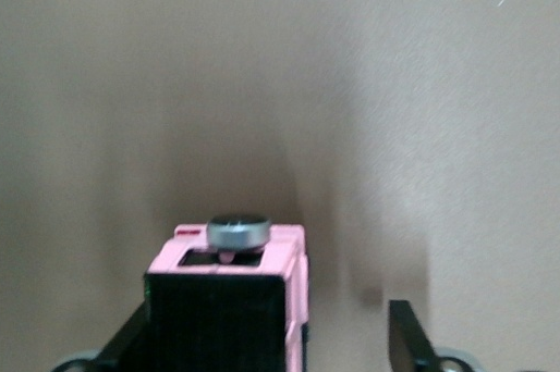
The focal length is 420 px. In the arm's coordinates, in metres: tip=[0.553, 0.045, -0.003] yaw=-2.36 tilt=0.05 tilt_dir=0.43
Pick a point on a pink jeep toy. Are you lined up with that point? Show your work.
Pink jeep toy: pixel (228, 311)
Going straight down, the gripper lands at: (276, 312)
Error right in the image ≈ -0.008 m
Error up in the image ≈ 0.022 m
Image right, in the arm's axes = (cos(yaw), sin(yaw)) = (cos(-2.36), sin(-2.36)) = (-0.710, -0.704)
Image up, in the arm's axes = (-sin(yaw), cos(yaw)) = (0.704, -0.710)
Move = error right × image right + error up × image up = -0.008 × (-0.710, -0.704) + 0.022 × (0.704, -0.710) = (0.021, -0.010) m
Goal = tip + move = (0.553, 0.045) + (0.021, -0.010) = (0.574, 0.035) m
Distance to move = √(0.021² + (-0.010)²) = 0.023 m
Lined up (within 0.02 m)? 0.023 ≥ 0.02, so no
